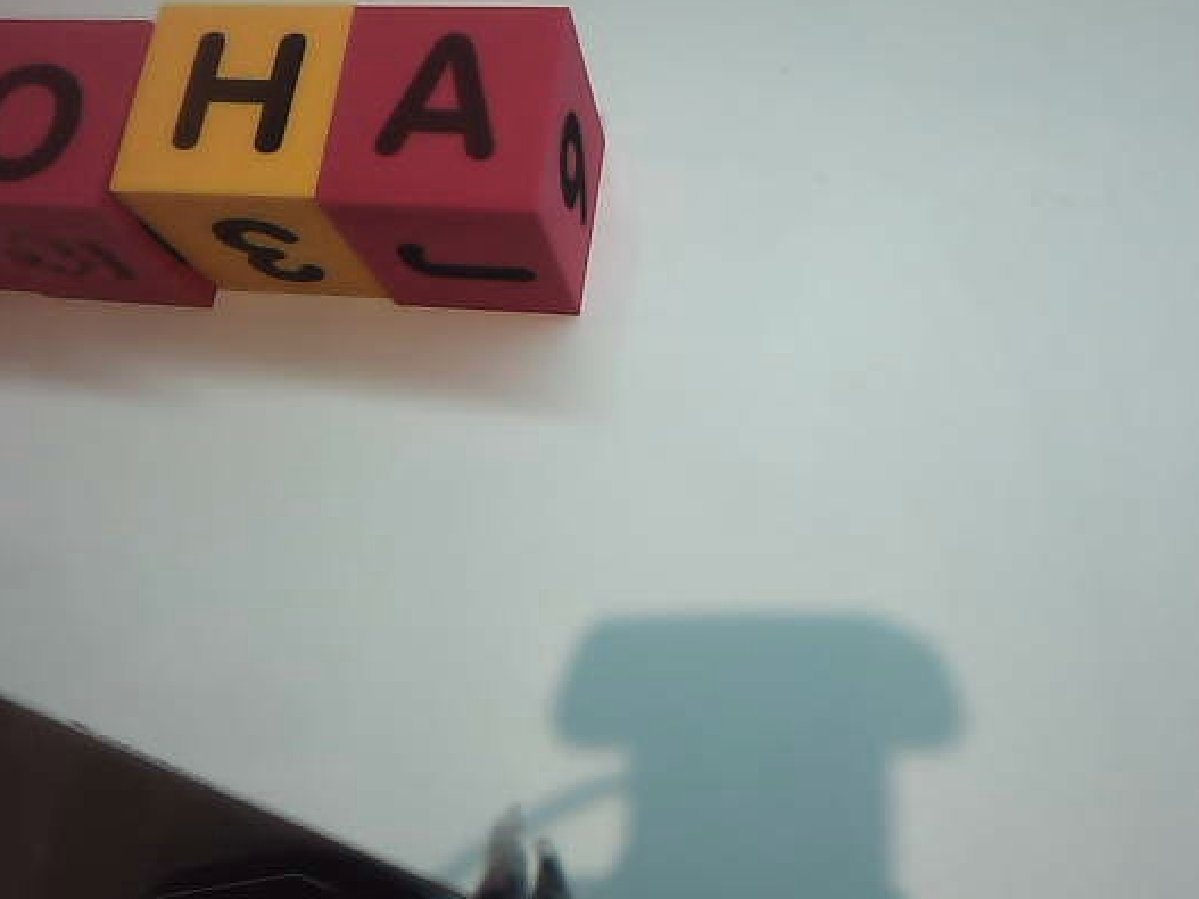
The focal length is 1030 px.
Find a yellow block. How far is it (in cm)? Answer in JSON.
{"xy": [226, 137], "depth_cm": 23.6}
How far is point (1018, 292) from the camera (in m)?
0.253
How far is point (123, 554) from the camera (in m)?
0.264
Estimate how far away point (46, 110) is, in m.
0.245
